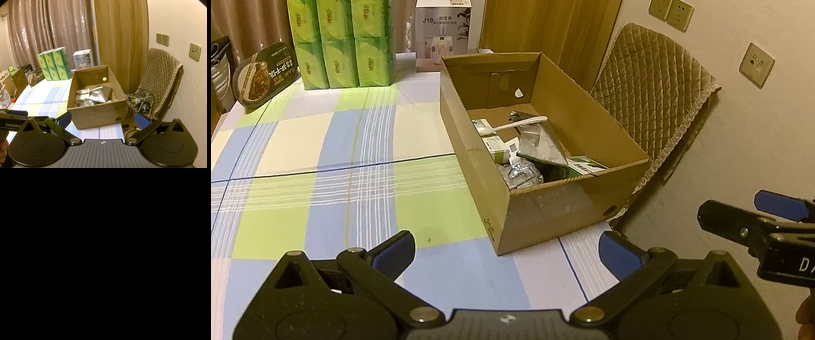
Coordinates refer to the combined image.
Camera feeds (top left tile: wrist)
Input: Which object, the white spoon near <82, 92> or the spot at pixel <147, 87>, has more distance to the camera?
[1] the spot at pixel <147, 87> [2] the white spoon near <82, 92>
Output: 1
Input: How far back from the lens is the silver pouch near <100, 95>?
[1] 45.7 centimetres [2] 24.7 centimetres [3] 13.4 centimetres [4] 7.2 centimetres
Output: 1
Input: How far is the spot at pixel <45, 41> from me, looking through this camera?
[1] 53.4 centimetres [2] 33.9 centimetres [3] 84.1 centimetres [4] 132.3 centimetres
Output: 4
